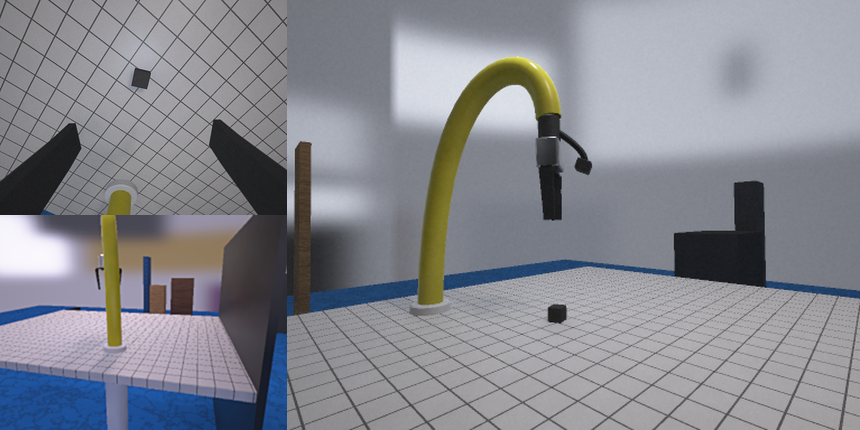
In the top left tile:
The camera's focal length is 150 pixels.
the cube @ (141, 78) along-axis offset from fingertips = 184 millimeters
